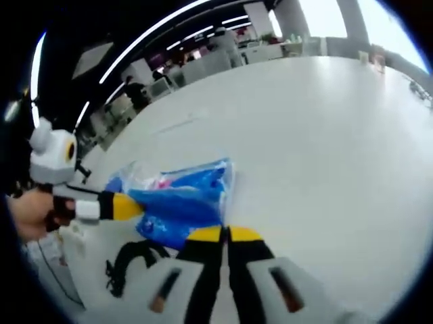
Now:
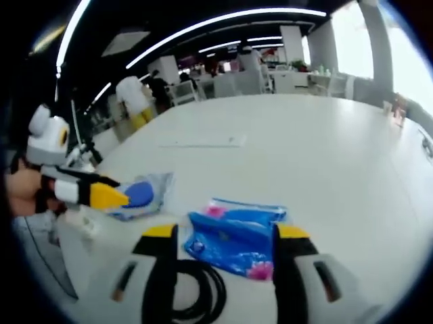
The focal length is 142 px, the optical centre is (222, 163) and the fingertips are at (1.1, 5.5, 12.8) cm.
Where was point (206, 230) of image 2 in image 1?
[153, 207]
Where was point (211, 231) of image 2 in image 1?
[157, 208]
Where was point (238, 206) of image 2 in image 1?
[184, 173]
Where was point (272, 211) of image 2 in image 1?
[214, 168]
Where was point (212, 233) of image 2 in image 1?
[159, 210]
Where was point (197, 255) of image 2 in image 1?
[147, 235]
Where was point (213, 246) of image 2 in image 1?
[159, 222]
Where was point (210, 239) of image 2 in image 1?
[158, 216]
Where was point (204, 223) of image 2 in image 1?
[147, 200]
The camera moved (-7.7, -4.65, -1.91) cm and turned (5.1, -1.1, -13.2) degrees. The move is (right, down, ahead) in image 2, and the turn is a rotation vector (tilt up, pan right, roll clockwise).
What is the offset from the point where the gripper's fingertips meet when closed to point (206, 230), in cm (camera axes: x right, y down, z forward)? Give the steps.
Same point in image 1: (153, 207)
Lens distortion: too large to triangulate
Depth by eye ≈ 17.5 cm
Right of the camera ≈ -2.2 cm
Down from the camera ≈ 9.0 cm
Offset = (right, down, depth) - fingertips = (-2.2, 9.0, 17.5) - (1.1, 5.5, 12.8) = (-3.3, 3.5, 4.7) cm
Between the fingers? no
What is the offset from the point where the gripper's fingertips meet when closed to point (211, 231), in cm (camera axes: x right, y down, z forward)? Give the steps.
Same point in image 1: (157, 208)
Lens distortion: too large to triangulate
Depth by eye ≈ 17.4 cm
Right of the camera ≈ -1.5 cm
Down from the camera ≈ 9.2 cm
Offset = (right, down, depth) - fingertips = (-1.5, 9.2, 17.4) - (1.1, 5.5, 12.8) = (-2.6, 3.7, 4.6) cm
Between the fingers? no
